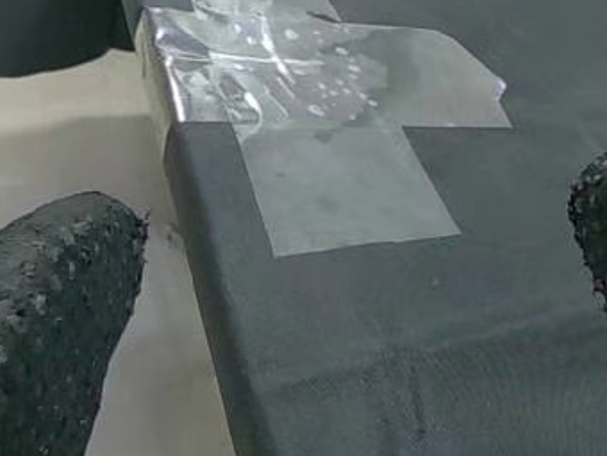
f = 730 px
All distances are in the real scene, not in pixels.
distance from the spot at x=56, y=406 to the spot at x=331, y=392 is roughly 11 cm
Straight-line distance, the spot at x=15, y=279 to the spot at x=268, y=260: 13 cm.
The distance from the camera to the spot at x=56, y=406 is 8 cm.
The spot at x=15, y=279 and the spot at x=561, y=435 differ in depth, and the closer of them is the spot at x=15, y=279.
